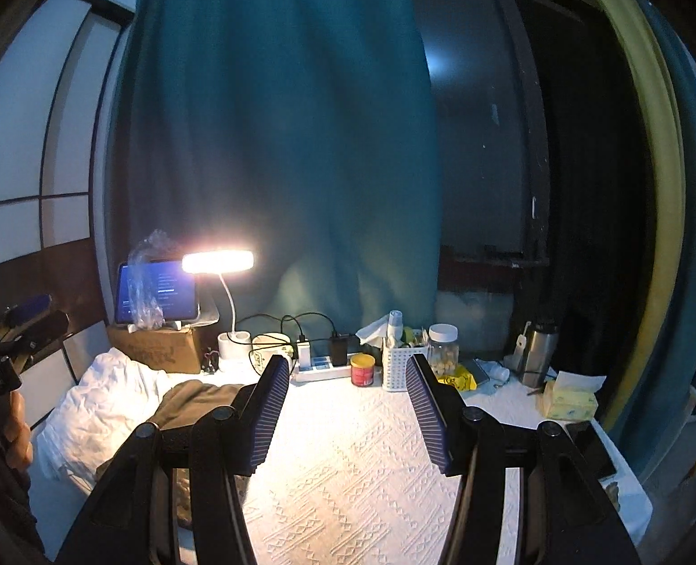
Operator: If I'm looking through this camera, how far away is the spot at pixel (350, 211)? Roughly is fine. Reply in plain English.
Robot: The spot at pixel (350, 211) has a depth from the camera of 55 centimetres.
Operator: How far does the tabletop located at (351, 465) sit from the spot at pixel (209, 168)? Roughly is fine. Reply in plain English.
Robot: The distance from the spot at pixel (209, 168) to the tabletop located at (351, 465) is 69 centimetres.
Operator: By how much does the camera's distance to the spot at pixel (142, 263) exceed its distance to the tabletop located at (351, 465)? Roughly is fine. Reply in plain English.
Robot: The depth gap between the tabletop located at (351, 465) and the farther spot at pixel (142, 263) is 17 centimetres.
